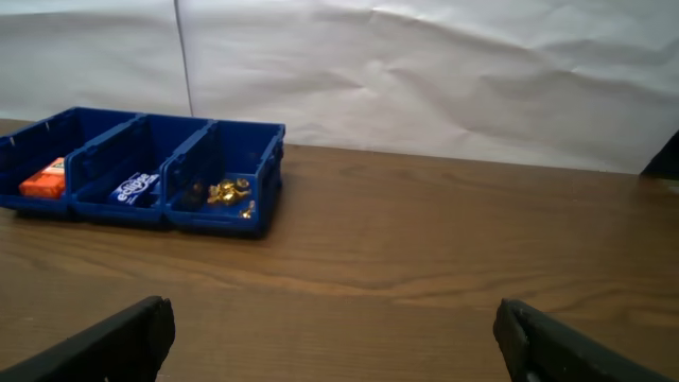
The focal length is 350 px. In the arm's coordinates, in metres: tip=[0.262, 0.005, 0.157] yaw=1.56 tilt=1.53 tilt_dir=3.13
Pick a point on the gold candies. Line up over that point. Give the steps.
Gold candies: at (224, 191)
Going straight down, the gripper lands: below the image
Offset right in the image ≈ -0.141 m
Offset up in the image ≈ 0.312 m
Image right, in the arm's axes = (cos(yaw), sin(yaw)) = (cos(1.56), sin(1.56)) = (0.011, 1.000)
Image up, in the arm's axes = (-sin(yaw), cos(yaw)) = (-1.000, 0.011)
Move = offset right × image right + offset up × image up = -0.141 × (0.011, 1.000) + 0.312 × (-1.000, 0.011) = (-0.314, -0.138) m
Goal = tip + move = (0.262, 0.005) + (-0.314, -0.138) = (-0.052, -0.133) m
Length of the move = √((-0.314)² + (-0.138)²) = 0.343 m
Already lined up (within 0.02 m)? 0.343 ≥ 0.02, so no
